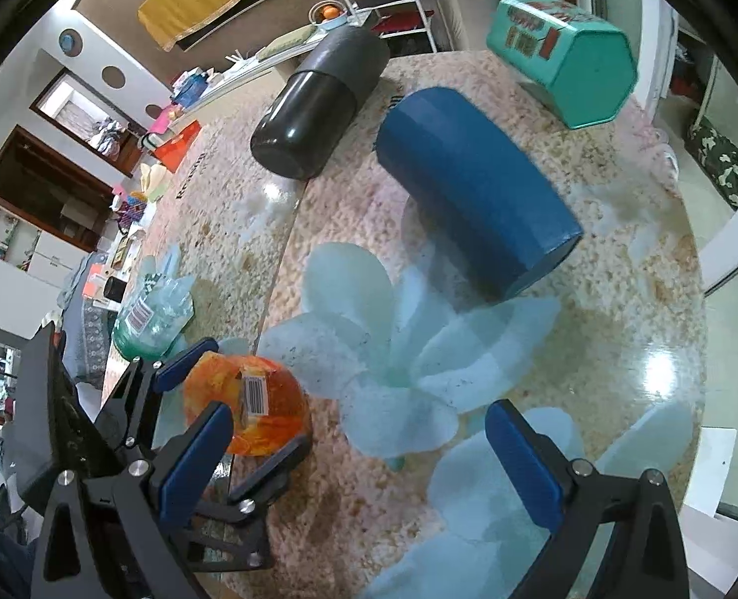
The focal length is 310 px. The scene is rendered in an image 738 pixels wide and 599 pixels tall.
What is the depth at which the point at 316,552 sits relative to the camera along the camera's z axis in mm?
149

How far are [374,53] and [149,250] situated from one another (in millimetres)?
383

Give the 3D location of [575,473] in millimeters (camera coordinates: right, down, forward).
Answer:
(59, 48, 60)

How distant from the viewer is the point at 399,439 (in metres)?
0.16

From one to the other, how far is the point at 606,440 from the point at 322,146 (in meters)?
0.28

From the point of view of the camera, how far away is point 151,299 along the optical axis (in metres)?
0.21

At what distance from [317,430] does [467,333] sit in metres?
0.11

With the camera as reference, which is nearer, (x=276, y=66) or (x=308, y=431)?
(x=308, y=431)

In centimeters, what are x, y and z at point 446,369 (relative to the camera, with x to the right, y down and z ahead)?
(4.4, 3.9, 16.4)

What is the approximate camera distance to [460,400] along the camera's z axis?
0.16 metres

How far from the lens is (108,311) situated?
126.4 cm

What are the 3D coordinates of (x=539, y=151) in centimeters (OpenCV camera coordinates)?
(12.8, -11.3, 18.4)

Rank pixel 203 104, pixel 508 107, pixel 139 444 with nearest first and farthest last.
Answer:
pixel 139 444, pixel 508 107, pixel 203 104

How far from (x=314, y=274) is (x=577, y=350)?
181mm

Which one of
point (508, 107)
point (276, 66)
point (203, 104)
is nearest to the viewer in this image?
point (508, 107)

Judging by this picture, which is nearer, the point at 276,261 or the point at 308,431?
the point at 308,431

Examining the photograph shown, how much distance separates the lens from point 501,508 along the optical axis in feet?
0.41

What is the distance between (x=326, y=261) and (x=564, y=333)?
0.541ft

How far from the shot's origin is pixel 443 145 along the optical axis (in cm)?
13.5

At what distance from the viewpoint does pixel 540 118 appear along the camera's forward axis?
0.19 m

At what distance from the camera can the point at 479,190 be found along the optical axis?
0.419 feet

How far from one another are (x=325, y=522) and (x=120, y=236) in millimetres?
1634

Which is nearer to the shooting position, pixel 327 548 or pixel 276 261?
pixel 327 548
